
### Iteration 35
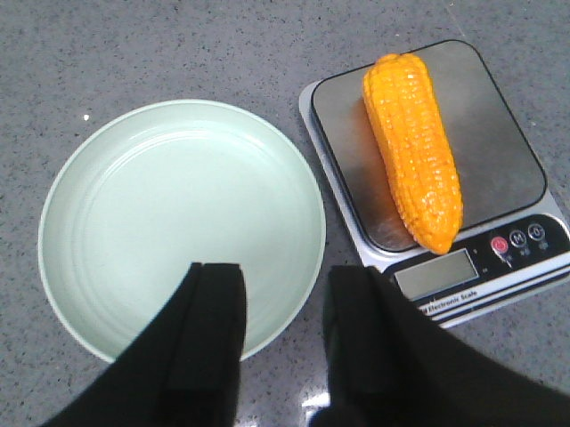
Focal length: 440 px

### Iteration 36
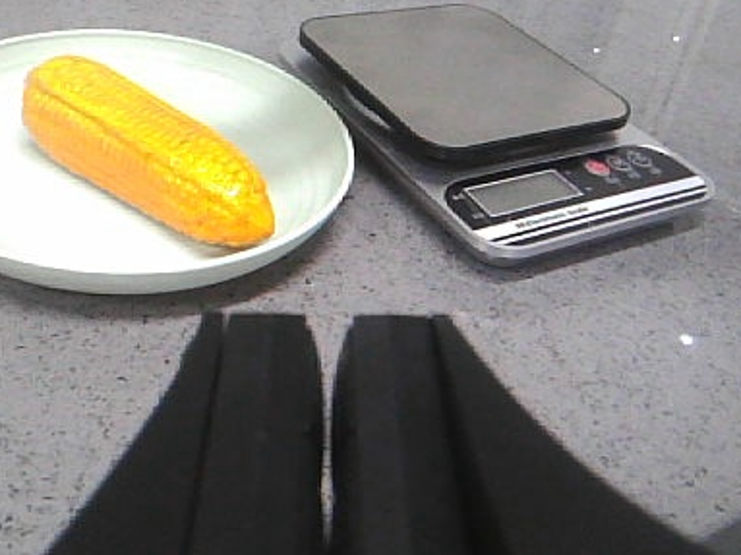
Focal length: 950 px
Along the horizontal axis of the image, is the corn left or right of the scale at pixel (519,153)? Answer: left
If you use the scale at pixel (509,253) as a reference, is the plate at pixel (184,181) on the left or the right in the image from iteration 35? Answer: left
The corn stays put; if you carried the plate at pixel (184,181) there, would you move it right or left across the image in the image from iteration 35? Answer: right
